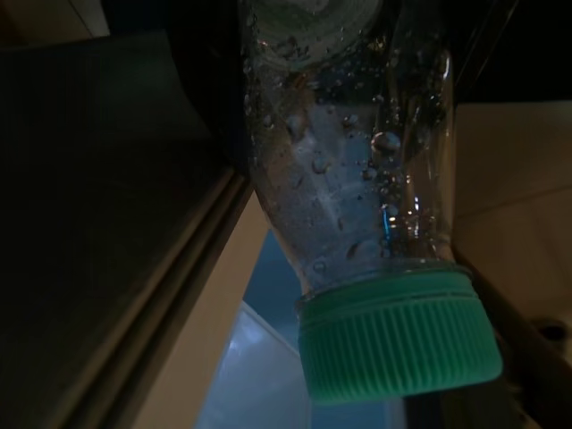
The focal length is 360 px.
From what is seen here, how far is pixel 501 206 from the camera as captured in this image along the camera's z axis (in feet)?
2.890

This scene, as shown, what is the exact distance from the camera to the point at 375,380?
3.95 inches

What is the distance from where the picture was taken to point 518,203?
34.42 inches

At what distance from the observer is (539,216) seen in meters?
0.883

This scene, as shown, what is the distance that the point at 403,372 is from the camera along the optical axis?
0.338 ft

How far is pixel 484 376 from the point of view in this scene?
98mm

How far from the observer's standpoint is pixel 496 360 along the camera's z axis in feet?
0.306

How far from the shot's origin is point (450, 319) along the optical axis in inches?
4.26

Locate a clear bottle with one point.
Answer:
(358, 206)
